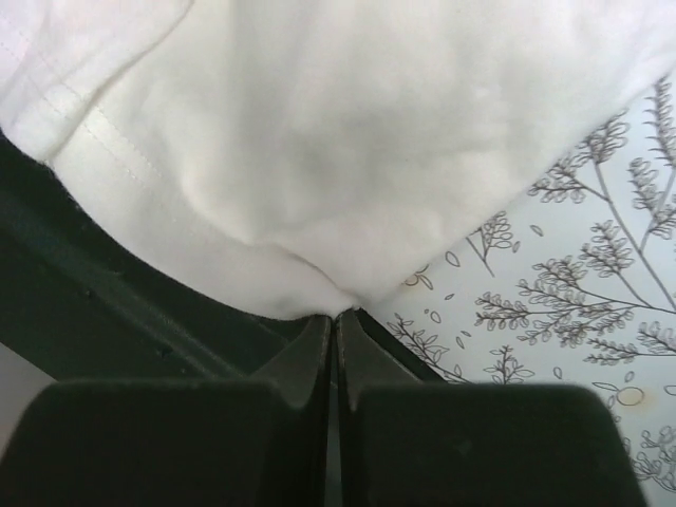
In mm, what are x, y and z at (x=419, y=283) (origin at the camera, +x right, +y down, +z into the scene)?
(28, 9, 143)

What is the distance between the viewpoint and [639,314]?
0.135 m

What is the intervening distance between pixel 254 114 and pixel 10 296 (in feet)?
0.471

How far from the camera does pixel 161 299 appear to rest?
16.4cm

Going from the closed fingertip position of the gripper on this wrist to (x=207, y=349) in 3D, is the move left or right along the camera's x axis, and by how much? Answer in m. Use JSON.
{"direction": "left", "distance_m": 0.053}

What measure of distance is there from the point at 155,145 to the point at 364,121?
62 millimetres

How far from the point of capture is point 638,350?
0.141 metres

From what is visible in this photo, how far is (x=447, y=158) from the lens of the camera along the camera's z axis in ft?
0.379

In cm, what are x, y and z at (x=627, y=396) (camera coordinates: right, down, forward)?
(10.6, 5.1, 15.0)

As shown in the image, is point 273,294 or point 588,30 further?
point 273,294

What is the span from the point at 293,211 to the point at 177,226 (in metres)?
0.037

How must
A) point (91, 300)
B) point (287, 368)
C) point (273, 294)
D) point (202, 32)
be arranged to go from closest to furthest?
point (287, 368) < point (202, 32) < point (273, 294) < point (91, 300)

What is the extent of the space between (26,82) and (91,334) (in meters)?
0.105

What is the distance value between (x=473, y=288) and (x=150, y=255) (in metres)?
0.108

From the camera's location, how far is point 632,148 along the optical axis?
0.115 meters

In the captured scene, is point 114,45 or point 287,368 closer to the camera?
point 287,368

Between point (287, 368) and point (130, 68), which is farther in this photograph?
point (130, 68)

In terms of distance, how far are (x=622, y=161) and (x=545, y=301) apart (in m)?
0.049

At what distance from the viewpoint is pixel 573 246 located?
129 mm

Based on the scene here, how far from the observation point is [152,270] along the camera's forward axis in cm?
15.9

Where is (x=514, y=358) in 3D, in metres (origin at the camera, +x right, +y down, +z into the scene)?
(0.064, 0.037, 0.151)

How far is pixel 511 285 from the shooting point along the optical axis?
138mm

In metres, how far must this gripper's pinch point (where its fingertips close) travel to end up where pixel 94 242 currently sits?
0.095

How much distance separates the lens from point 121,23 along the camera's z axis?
109 mm

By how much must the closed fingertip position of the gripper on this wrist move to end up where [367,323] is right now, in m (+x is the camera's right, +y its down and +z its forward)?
(0.012, 0.005, 0.005)

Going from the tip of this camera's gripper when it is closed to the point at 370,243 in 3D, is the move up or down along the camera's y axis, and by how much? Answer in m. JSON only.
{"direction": "up", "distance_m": 0.024}

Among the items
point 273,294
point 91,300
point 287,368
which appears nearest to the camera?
point 287,368
